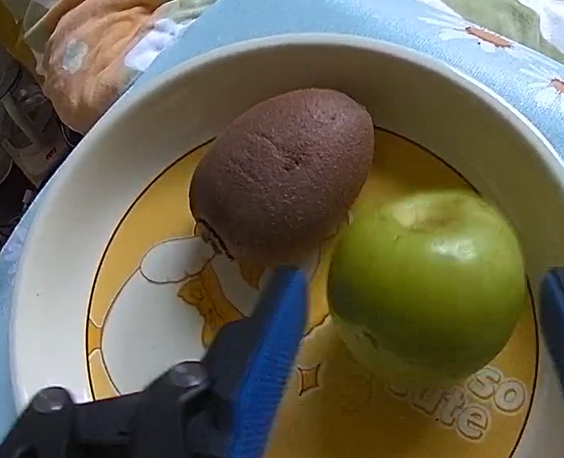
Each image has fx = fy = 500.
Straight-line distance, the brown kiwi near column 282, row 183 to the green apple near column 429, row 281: 5.2 cm.
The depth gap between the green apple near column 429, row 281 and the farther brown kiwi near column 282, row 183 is 3.2 cm.
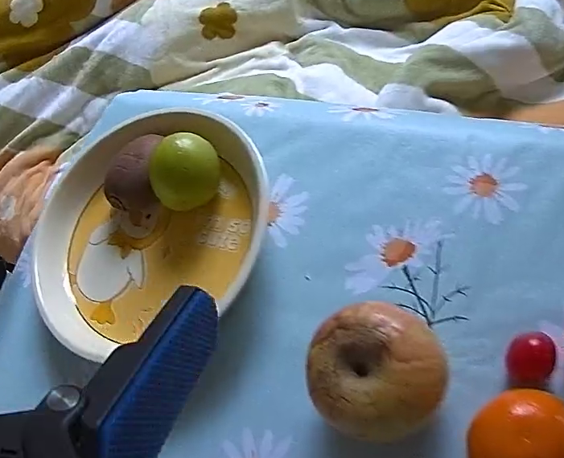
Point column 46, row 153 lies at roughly 76.2 cm from the camera.
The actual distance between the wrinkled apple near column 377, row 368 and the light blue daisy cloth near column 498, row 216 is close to 14.3 cm.
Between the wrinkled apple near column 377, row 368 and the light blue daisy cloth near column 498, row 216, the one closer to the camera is the wrinkled apple.
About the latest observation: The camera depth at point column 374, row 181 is 33.8 cm.
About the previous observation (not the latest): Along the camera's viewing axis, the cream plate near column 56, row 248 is 17.8 cm out.
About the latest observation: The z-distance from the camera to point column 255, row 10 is 71.7 cm.
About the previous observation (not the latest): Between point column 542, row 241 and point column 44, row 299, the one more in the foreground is point column 542, row 241.
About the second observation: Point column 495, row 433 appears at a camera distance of 20.5 cm.
